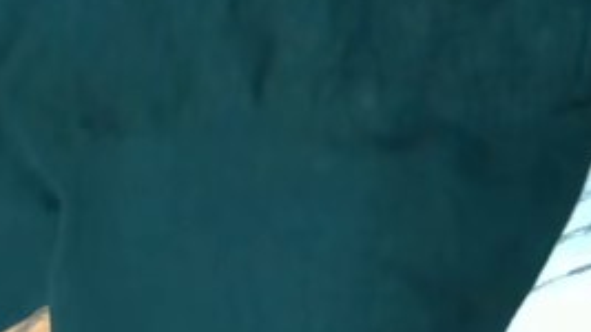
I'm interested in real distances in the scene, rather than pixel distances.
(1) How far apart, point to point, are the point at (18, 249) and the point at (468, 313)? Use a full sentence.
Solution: The actual distance between the point at (18, 249) and the point at (468, 313) is close to 0.170 m.
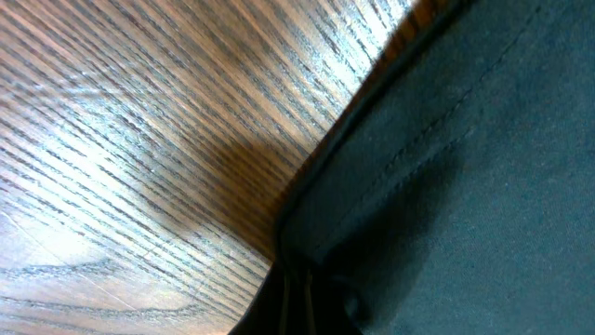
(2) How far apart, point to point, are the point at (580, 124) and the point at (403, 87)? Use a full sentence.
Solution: The actual distance between the point at (580, 124) and the point at (403, 87) is close to 0.055 m.
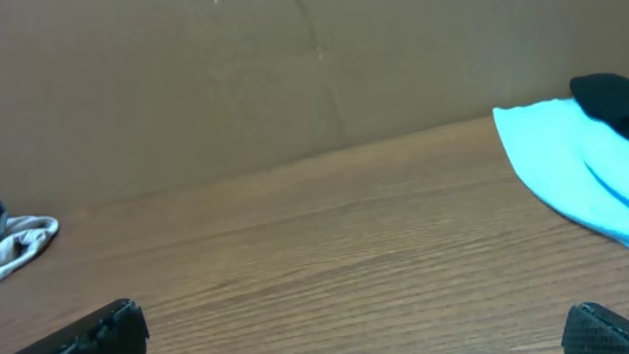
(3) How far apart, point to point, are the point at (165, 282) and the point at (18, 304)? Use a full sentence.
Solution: The actual distance between the point at (165, 282) and the point at (18, 304) is close to 0.201 m.
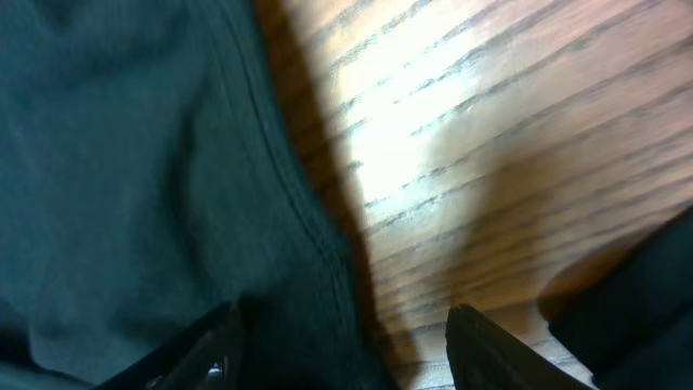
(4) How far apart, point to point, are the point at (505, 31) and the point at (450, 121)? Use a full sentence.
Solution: The actual distance between the point at (505, 31) and the point at (450, 121) is close to 0.027 m.
